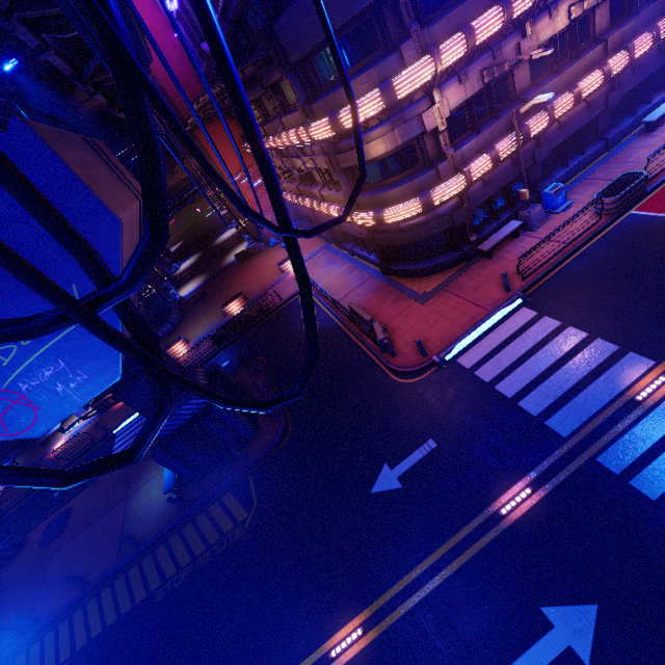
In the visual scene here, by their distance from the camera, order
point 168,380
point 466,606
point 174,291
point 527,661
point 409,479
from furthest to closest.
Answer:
1. point 174,291
2. point 409,479
3. point 466,606
4. point 527,661
5. point 168,380

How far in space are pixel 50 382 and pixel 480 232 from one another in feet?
64.8

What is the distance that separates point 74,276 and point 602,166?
2476cm

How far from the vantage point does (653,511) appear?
816cm

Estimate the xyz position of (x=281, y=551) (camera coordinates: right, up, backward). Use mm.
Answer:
(-1874, -7971, -12117)

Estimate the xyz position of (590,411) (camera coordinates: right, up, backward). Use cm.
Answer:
(802, -247, -1033)

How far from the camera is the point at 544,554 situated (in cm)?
858

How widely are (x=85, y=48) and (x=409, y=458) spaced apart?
15.2 meters

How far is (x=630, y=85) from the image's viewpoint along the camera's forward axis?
17562 mm

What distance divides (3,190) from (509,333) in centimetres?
1661

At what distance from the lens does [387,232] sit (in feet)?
60.3

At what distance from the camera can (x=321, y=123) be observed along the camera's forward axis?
48.1 feet

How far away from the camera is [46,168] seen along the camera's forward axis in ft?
26.1

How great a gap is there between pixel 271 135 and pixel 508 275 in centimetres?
1789

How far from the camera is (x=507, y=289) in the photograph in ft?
49.5

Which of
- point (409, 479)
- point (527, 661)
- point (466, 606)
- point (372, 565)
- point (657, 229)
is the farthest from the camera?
point (657, 229)

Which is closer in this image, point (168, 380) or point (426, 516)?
point (168, 380)

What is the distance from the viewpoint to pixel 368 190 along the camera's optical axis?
56.6 ft

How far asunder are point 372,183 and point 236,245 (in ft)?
104

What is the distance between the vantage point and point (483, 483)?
1041 cm

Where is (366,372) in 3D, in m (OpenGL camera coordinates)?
(1.66, -1.96, -16.33)

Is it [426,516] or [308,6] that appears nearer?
[426,516]

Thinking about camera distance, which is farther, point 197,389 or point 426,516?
point 426,516
